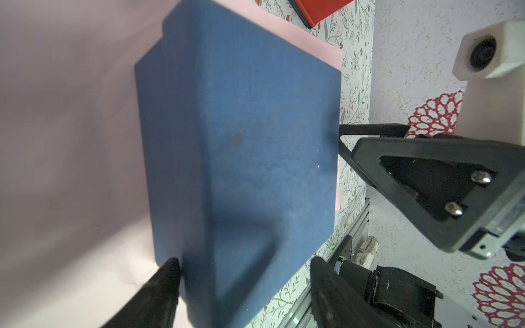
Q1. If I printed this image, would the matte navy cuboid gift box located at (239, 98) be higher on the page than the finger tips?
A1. Yes.

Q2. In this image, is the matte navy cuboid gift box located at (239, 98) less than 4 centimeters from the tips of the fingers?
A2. No.

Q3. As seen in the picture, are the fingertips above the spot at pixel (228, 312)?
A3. Yes.

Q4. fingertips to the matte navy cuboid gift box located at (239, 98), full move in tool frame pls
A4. 0.2 centimeters to the left; 7.6 centimeters up; 1.4 centimeters forward.

